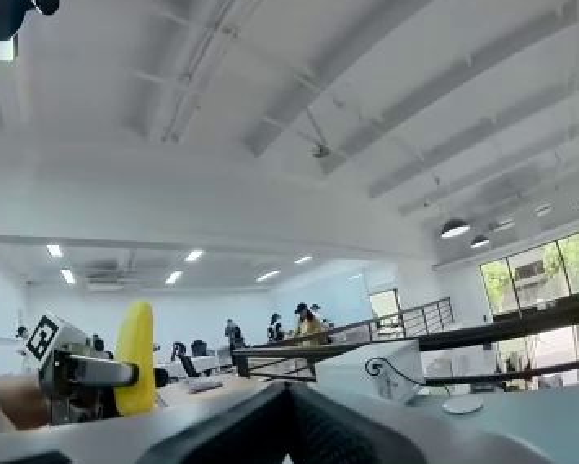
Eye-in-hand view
**Question:** Which sits further from the lens, the cob at 134,360 or the point at 400,191?
**Answer:** The point at 400,191.

**Question:** What's the camera's distance to the point at 353,105?
**Answer:** 2.83 metres.

**Question:** Estimate depth: the point at 400,97.
**Answer:** 3.01 metres.

**Question:** Depth check: which is nearer the camera, the point at 90,164 or the point at 405,330?
**Answer:** The point at 90,164.

**Question:** Tell me the distance from the camera to the point at 95,80.
**Answer:** 1.76 metres.

**Question:** Give an estimate of the distance between the cob at 134,360 and the point at 400,191.
**Answer:** 5.68 metres.

